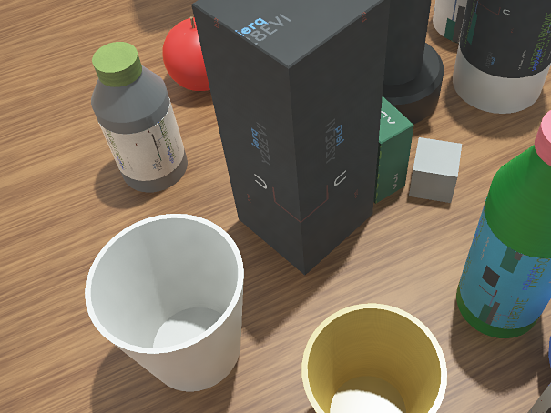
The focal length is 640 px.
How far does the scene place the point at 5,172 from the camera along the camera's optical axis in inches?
20.99

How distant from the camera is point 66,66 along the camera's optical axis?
0.60 m

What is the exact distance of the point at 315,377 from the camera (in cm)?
35.5

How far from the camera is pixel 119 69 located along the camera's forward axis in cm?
42.4

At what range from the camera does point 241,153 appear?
402mm

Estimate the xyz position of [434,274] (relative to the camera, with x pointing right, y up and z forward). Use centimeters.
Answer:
(11.2, -4.8, 44.8)

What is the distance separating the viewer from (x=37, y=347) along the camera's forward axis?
17.31 inches

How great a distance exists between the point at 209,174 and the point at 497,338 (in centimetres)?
25.0

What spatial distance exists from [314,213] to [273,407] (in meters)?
0.12

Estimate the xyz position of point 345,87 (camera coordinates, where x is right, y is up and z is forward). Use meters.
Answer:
(0.038, 0.064, 0.344)

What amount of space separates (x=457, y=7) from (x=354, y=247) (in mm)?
240

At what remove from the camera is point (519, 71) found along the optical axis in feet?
1.61

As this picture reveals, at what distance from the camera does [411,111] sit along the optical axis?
0.51 m

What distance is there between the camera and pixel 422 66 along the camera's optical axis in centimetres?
51.9

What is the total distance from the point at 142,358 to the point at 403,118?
0.765 ft

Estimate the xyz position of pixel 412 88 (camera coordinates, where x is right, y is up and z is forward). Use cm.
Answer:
(10.9, 9.4, 50.6)

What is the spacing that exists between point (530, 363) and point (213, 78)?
0.27 metres
